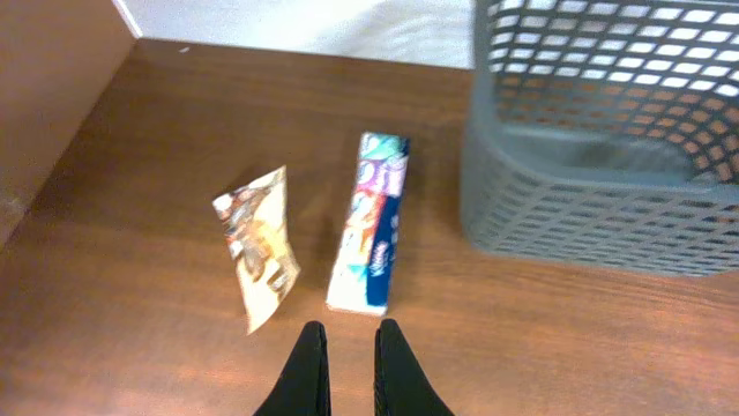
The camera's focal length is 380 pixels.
Prompt: Suppose the tissue pack stays put and the snack packet at (260, 242) gets nudged away from it. Seen from the camera, does the snack packet at (260, 242) slide right or left?
1: right 2: left
Response: 2

Prompt: Which arrow key, right or left, moves a cursor on this image from the tissue pack toward the snack packet at (260, 242)?
1: left 2: right
Response: 1

